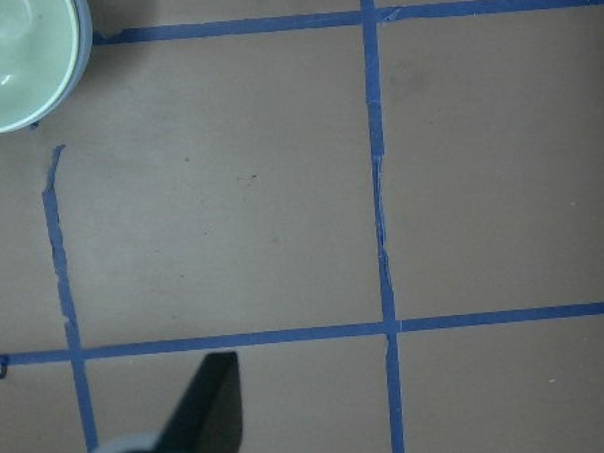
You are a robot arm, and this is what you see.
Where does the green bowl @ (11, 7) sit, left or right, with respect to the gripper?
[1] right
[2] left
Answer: [2] left
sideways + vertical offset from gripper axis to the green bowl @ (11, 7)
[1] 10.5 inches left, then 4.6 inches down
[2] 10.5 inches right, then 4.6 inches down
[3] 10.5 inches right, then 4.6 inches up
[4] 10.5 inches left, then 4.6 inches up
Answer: [4] 10.5 inches left, then 4.6 inches up
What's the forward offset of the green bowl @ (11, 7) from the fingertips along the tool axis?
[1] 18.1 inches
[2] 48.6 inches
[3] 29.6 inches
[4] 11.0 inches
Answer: [4] 11.0 inches
